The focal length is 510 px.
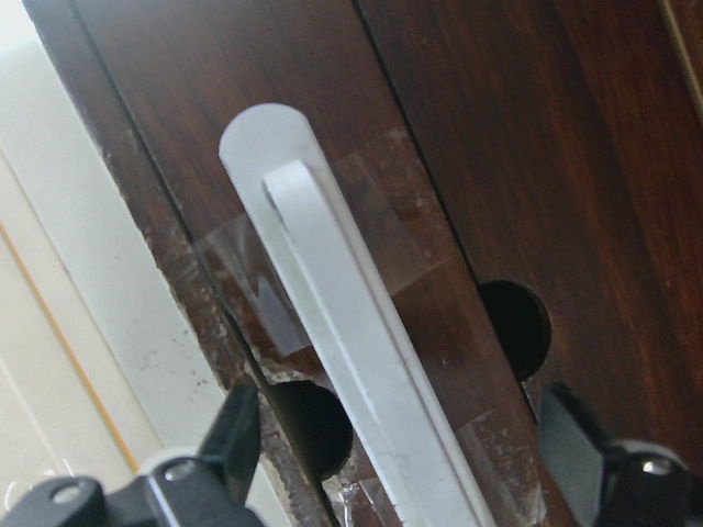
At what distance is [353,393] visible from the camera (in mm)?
163

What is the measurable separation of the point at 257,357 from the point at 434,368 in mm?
60

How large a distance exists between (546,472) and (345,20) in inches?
6.77

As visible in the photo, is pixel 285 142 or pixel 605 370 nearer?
pixel 285 142

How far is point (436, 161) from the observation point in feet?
0.565

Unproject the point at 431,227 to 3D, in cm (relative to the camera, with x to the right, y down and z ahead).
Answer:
(2.4, -1.1, 17.4)

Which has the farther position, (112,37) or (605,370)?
(605,370)

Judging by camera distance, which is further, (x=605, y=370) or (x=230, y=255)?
(x=605, y=370)

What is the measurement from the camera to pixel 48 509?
0.088m

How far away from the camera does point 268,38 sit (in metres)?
0.162

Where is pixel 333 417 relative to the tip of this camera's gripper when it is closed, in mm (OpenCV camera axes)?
(-21, 15, 19)

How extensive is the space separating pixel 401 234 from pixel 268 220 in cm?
4.5

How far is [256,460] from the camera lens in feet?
0.452

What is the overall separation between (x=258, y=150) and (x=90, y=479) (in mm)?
99

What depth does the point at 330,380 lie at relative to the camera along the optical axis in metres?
0.174

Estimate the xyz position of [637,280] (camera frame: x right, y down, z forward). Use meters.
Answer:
(0.100, 0.007, 0.185)

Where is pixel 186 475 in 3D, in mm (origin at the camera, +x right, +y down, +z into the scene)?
(-33, 40, 97)

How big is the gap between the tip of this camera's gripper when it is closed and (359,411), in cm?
1.6

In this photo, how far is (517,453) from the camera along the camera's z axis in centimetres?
18.5

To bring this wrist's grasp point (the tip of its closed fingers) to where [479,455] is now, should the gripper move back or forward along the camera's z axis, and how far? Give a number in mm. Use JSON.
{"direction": "forward", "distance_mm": 24}

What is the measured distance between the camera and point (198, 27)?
0.159 m

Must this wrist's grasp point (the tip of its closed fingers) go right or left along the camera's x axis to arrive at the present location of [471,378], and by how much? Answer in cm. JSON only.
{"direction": "right", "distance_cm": 2.8}

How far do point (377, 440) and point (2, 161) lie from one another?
14.9cm

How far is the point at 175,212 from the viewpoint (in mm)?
163
